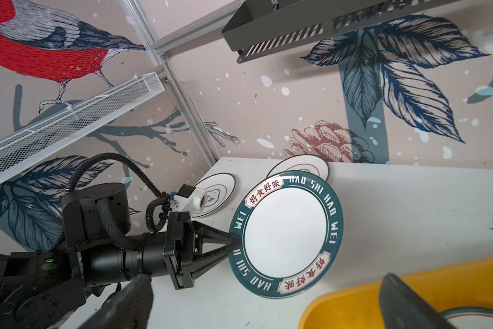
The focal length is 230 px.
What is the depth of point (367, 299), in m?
0.30
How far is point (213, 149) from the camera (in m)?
0.92
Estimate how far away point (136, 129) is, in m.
0.72
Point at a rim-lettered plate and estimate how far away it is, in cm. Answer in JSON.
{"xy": [286, 221], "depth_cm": 35.6}
